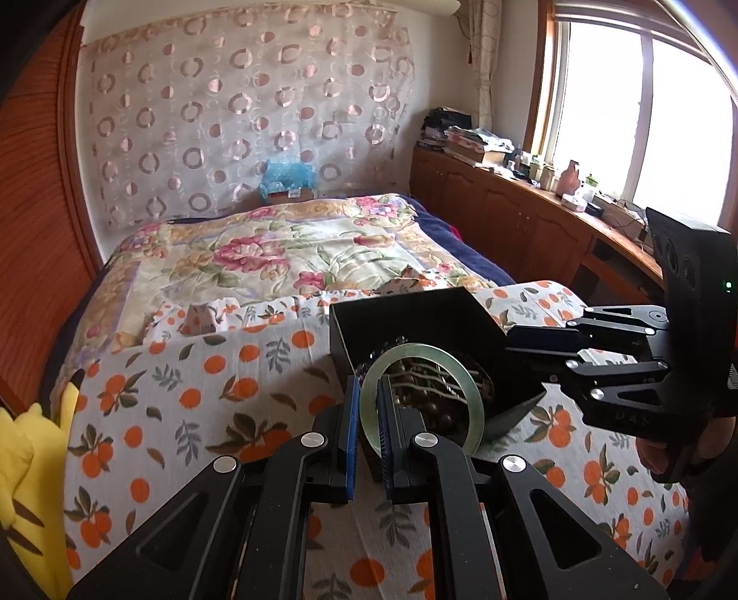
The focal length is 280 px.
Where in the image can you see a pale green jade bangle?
[457, 368]

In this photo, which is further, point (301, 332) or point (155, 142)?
point (155, 142)

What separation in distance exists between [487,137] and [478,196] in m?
0.40

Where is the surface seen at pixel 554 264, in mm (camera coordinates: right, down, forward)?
(914, -247, 1169)

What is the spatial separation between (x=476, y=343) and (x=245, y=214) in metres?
1.21

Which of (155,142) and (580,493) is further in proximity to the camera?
(155,142)

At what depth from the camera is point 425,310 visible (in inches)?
9.69

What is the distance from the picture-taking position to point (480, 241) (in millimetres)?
1603

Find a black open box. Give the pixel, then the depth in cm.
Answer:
[414,318], 24.6 cm

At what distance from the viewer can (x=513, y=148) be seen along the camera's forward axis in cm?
142.9

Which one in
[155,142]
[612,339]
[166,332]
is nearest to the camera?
[612,339]

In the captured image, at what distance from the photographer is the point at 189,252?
91.3cm

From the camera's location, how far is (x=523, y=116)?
53.34 inches

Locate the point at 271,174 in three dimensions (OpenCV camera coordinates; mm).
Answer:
(-652, -941, 1663)

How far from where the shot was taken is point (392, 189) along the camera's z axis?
2.08 metres

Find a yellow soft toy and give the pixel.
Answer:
(28, 442)

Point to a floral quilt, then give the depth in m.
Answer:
(277,249), 0.947 m

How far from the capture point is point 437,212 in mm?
1917

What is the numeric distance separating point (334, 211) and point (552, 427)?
1200mm

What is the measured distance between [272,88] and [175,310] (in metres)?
1.58

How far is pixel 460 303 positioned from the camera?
25.1cm
